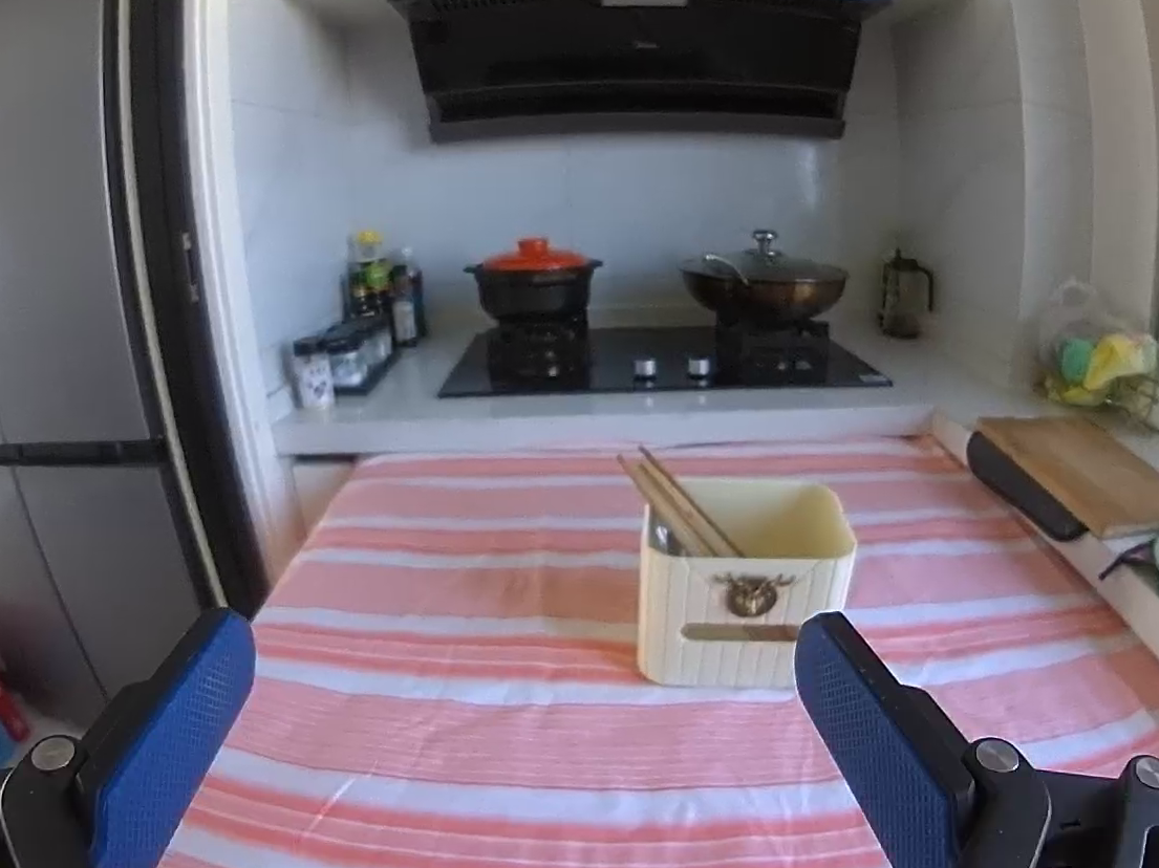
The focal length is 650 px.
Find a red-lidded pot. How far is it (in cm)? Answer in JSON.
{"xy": [529, 283], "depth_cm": 107.4}
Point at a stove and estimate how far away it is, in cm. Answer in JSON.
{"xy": [553, 354], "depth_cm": 112.0}
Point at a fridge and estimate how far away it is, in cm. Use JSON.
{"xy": [74, 543], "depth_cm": 101.2}
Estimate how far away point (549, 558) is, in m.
0.662
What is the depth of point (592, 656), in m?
0.515
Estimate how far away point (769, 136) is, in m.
1.244
